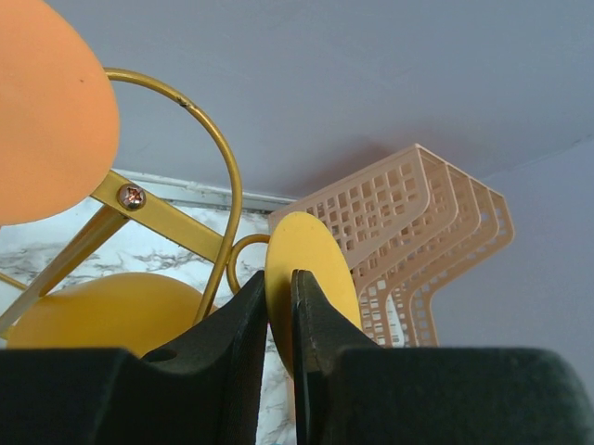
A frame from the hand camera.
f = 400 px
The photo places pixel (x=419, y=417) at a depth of 3.0 cm.
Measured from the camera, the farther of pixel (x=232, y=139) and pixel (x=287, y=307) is pixel (x=232, y=139).
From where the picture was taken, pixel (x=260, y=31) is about 31.3 cm away.
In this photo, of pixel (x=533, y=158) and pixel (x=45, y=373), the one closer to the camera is pixel (x=45, y=373).
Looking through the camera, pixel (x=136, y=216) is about 13.6 cm away.
